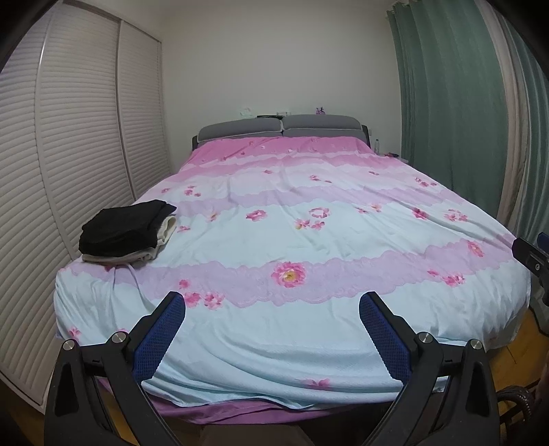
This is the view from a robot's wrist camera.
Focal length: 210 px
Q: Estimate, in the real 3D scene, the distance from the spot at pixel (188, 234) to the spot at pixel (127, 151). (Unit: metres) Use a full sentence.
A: The distance from the spot at pixel (188, 234) to the spot at pixel (127, 151) is 1.488 meters.
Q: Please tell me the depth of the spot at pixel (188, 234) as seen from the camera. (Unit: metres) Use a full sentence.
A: The camera sees the spot at pixel (188, 234) at a depth of 0.615 meters.
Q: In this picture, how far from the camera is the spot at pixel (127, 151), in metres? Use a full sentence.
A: From the viewpoint of this photo, the spot at pixel (127, 151) is 1.436 meters away.
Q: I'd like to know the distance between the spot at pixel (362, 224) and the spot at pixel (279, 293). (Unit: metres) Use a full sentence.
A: A straight line from the spot at pixel (362, 224) to the spot at pixel (279, 293) would be 0.322 meters long.
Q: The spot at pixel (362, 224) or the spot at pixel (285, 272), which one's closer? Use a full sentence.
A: Measured from the camera, the closer of the spot at pixel (285, 272) and the spot at pixel (362, 224) is the spot at pixel (285, 272).
